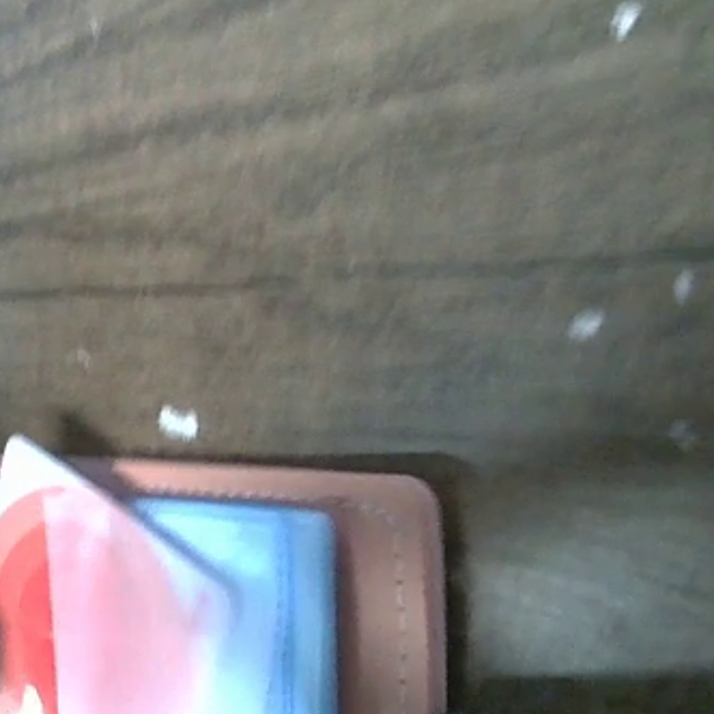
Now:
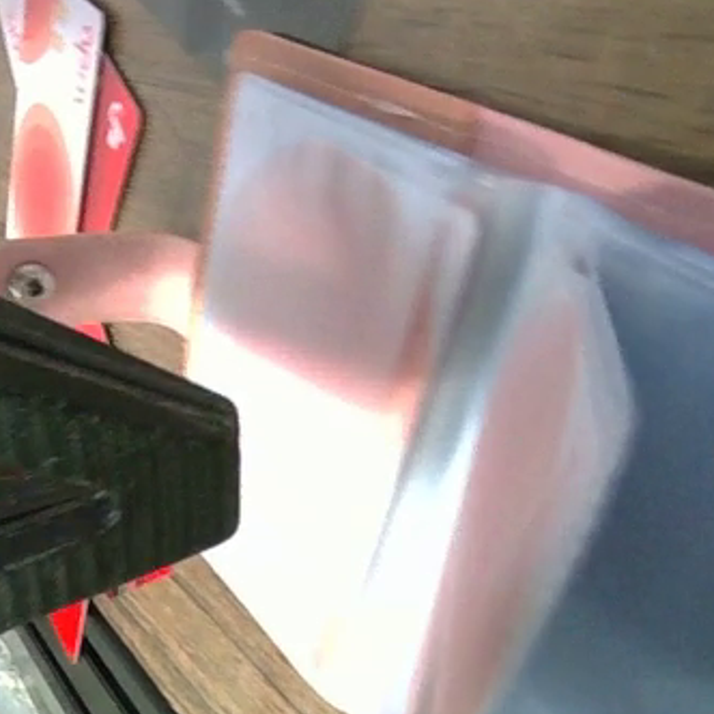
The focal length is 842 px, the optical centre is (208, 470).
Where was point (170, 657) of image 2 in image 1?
out of view
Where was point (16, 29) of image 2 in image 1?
out of view
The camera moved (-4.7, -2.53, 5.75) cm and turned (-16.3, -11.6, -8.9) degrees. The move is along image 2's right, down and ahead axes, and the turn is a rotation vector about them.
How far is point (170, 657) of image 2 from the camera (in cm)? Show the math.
In image 1: out of view, so can't triangulate
Estimated depth ≈ 23.2 cm
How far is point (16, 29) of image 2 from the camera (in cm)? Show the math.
In image 1: out of view, so can't triangulate
Estimated depth ≈ 24.6 cm
